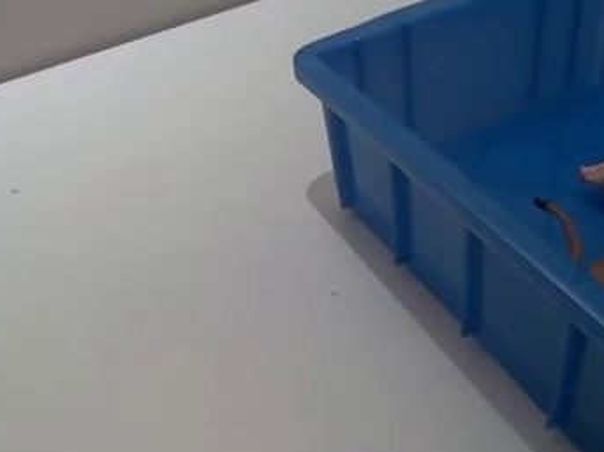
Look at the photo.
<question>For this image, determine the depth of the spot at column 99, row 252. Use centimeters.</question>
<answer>Maybe 31.0 cm.</answer>
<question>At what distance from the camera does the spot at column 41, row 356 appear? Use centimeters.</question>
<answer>Roughly 26.5 cm.</answer>
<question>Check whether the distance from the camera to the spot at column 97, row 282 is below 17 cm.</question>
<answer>no</answer>
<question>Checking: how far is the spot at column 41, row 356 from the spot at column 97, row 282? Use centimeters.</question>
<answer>They're about 4.2 cm apart.</answer>
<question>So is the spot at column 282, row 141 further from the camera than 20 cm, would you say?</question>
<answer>yes</answer>
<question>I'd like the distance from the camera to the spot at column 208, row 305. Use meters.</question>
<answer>Roughly 0.277 m from the viewpoint.</answer>
